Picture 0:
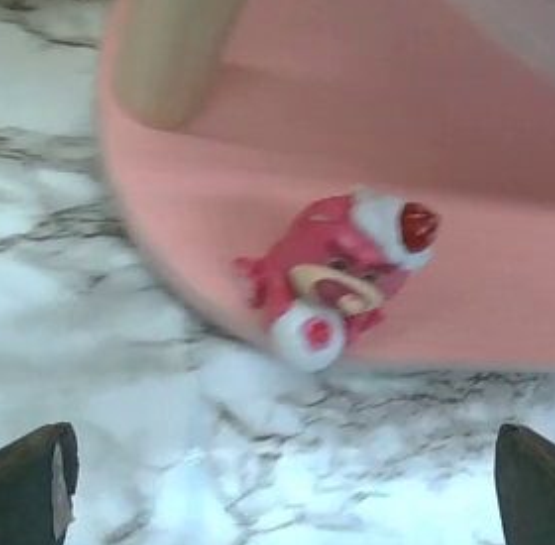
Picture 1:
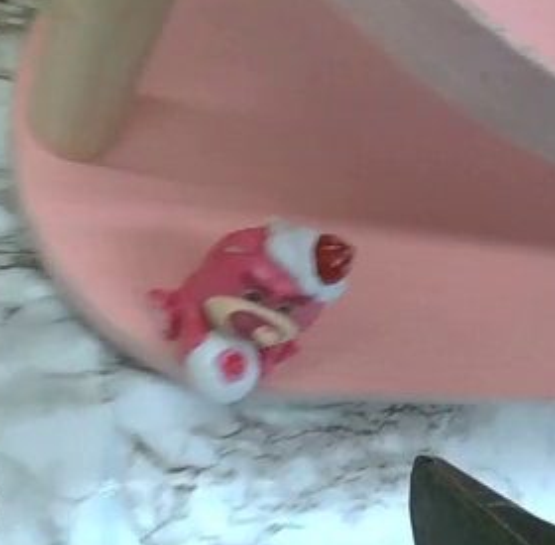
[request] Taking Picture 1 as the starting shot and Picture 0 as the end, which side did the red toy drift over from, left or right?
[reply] left
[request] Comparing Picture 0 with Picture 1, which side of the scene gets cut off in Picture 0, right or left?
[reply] right
